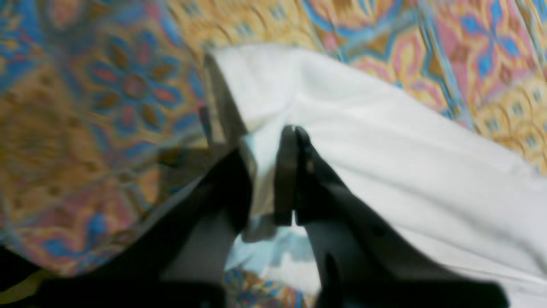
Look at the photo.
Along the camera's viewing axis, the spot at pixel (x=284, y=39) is 17 cm out.
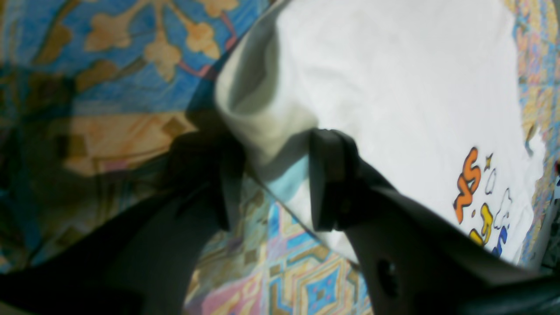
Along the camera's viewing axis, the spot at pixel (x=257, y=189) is 11 cm out.
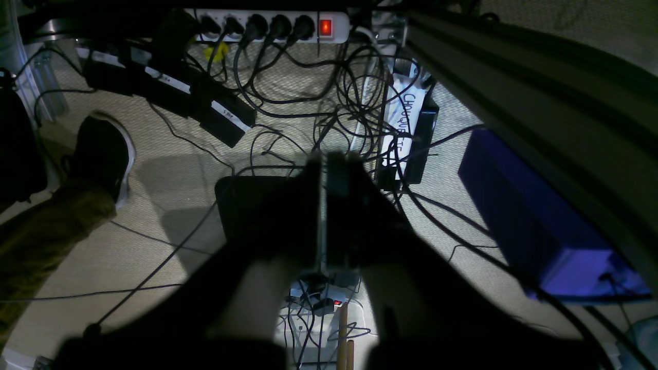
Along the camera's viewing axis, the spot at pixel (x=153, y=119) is 56 cm out.
